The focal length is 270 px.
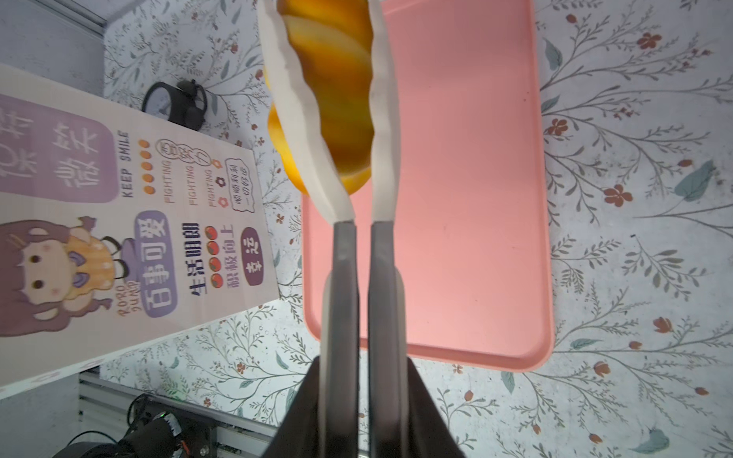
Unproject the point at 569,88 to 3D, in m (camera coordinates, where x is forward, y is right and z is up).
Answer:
(0.247, 0.191, 0.124)

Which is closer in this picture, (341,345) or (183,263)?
(341,345)

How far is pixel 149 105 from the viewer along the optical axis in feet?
1.438

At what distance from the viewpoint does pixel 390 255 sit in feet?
0.242

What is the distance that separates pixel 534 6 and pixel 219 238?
15.93 inches

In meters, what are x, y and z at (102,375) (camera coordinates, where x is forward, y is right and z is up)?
(0.535, -0.532, -0.275)

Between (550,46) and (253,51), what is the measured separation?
0.393 metres

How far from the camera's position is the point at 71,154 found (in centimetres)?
21.1

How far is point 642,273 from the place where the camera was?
8.95 inches

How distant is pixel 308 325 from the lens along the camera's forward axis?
13.25 inches

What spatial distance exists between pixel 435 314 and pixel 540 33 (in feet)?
0.931

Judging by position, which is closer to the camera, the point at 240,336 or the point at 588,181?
the point at 588,181

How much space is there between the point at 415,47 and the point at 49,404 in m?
0.887

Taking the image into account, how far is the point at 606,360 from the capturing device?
23.6 cm

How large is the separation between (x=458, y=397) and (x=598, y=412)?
116 millimetres

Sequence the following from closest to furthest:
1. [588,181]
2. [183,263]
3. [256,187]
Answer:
1. [588,181]
2. [183,263]
3. [256,187]

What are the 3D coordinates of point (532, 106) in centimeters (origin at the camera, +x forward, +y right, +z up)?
(25.4, 16.0, 11.1)

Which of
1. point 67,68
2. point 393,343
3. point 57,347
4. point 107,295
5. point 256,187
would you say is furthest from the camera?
point 67,68

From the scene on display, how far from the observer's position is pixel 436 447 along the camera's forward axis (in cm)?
6.0

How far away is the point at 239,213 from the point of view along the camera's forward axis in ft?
1.113

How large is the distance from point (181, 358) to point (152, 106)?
399 mm

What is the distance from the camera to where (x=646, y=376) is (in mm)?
226

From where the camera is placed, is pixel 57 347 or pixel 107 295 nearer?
pixel 57 347
